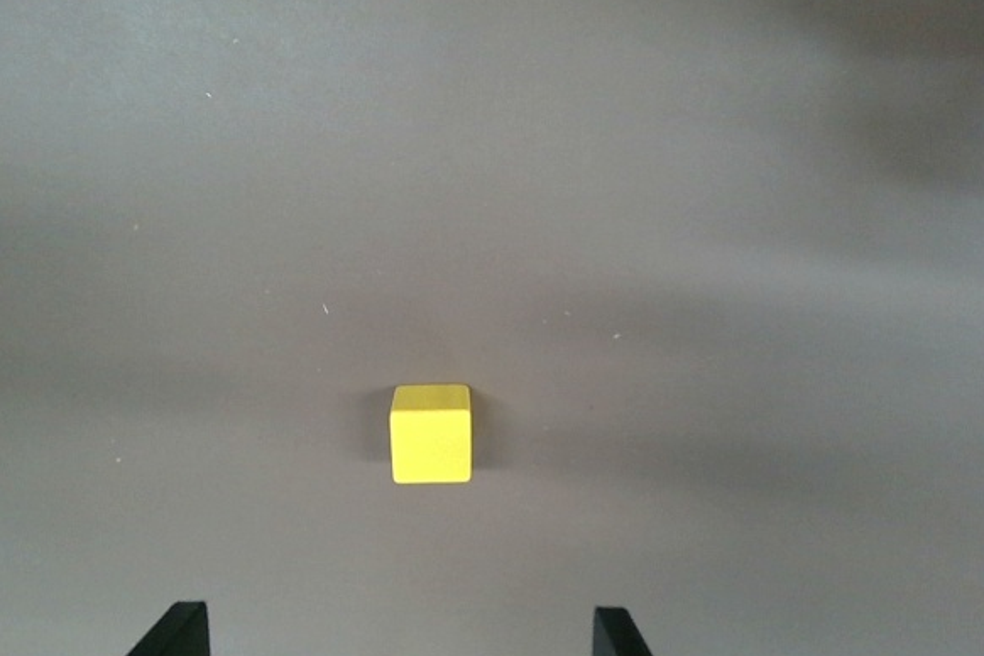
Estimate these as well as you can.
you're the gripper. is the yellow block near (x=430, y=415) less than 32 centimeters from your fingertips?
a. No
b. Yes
b
